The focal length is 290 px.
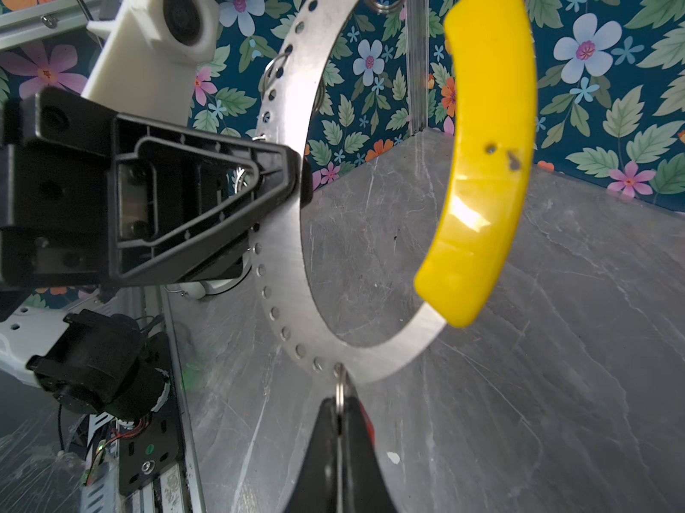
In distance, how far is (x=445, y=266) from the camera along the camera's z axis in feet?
0.239

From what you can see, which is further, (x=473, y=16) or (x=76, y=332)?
(x=76, y=332)

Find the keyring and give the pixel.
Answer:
(285,284)

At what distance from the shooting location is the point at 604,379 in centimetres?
31.1

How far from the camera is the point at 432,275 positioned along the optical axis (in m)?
0.075

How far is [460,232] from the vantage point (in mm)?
71

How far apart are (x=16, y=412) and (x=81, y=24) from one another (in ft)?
1.732

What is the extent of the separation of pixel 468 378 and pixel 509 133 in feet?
1.092

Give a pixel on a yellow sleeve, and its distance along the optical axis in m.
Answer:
[481, 186], 0.069 m

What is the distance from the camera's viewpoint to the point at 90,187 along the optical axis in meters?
0.110

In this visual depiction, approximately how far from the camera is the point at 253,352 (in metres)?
0.420

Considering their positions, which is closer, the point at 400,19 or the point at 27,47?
the point at 27,47

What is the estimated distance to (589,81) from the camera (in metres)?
0.463

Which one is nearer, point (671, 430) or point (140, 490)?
point (671, 430)

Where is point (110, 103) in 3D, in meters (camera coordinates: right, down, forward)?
(-0.106, -0.066, 0.129)

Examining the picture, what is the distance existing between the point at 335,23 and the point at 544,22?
1.927 ft

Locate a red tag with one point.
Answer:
(370, 428)

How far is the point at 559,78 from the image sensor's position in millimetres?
493

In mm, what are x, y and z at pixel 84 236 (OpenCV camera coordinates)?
(-101, -8, 112)

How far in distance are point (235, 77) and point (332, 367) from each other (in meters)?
0.605
